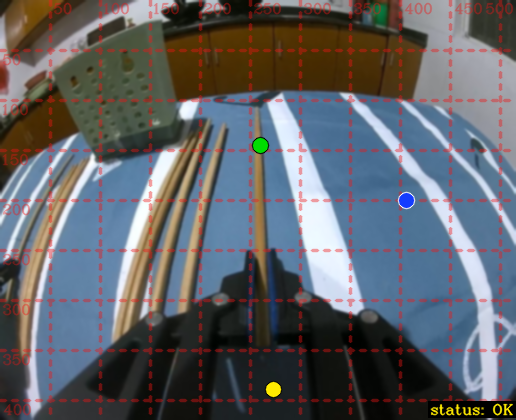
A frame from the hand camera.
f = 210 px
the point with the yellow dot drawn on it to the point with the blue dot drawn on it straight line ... 178 millimeters
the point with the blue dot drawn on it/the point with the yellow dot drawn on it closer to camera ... The point with the yellow dot drawn on it
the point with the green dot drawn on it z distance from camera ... 206 millimeters
